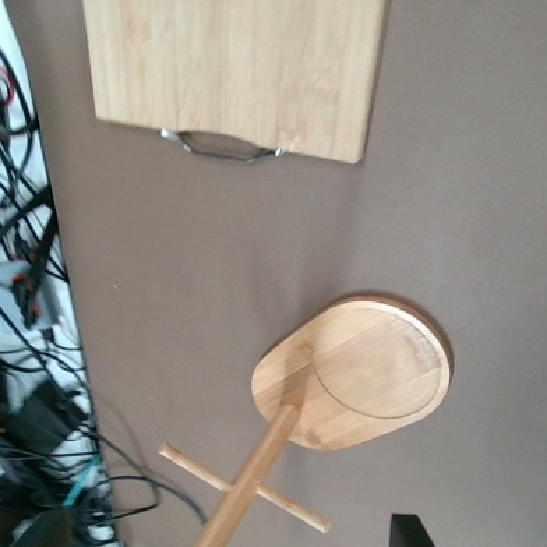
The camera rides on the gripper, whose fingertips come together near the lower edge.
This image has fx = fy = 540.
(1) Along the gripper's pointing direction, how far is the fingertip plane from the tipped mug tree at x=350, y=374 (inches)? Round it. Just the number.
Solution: 14
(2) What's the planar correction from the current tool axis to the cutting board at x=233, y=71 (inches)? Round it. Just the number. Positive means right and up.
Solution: [-1, 10]
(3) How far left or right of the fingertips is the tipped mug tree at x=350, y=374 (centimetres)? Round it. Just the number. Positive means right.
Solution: 9
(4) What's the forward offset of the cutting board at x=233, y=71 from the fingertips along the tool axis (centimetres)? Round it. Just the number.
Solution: 26
